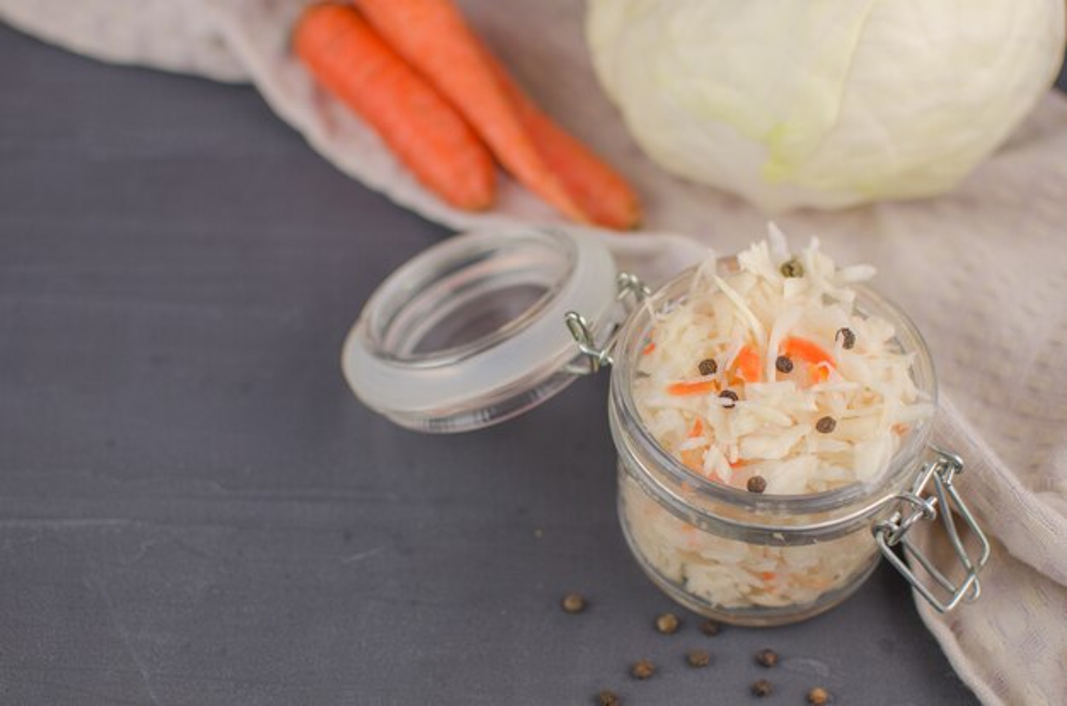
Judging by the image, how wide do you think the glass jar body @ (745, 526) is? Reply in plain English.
8.8 centimetres

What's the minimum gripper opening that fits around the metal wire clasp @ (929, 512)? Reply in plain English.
Something like 2.5 centimetres.

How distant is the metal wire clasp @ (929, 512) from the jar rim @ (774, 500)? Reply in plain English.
Approximately 4.0 centimetres.

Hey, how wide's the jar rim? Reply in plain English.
roughly 7.7 centimetres

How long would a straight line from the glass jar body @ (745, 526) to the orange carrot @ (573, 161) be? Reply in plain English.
Roughly 18.6 centimetres in a straight line.

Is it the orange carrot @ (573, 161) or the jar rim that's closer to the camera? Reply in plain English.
The jar rim sits closer.

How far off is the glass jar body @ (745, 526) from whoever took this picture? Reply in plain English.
About 42.8 centimetres from the camera.

